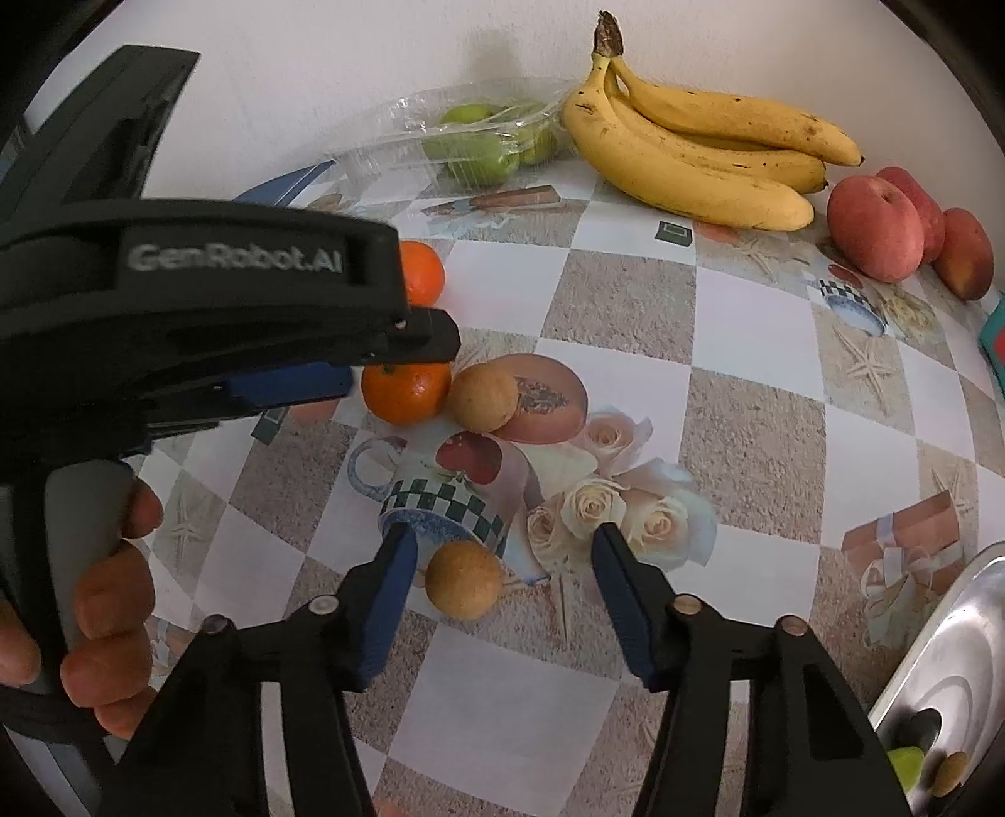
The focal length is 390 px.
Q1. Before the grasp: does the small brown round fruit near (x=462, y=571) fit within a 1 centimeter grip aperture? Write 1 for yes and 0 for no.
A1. 0

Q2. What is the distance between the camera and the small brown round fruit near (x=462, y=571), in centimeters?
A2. Around 11 centimeters.

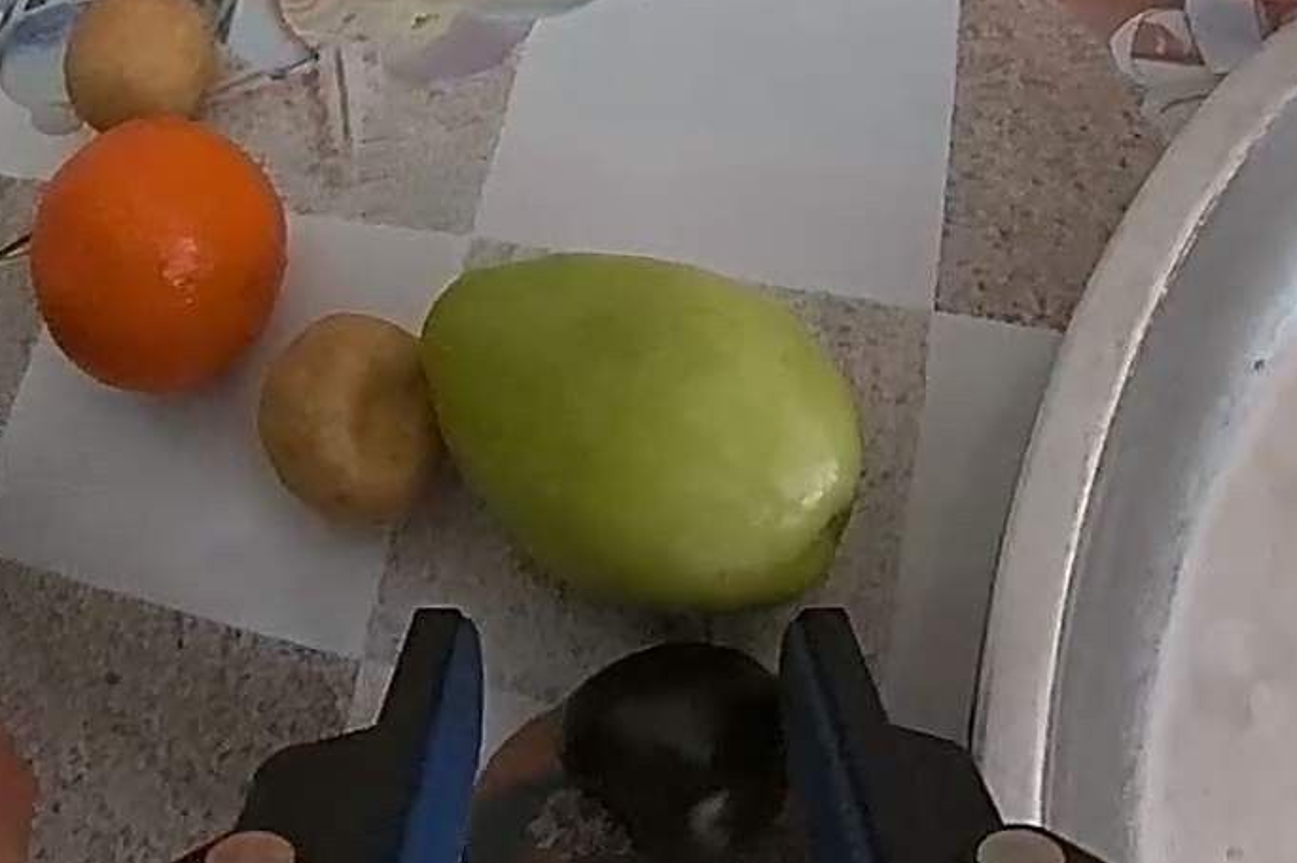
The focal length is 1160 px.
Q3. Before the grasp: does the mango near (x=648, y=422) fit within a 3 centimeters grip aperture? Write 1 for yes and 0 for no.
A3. 0

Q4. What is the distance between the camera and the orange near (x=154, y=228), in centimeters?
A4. Around 14 centimeters.

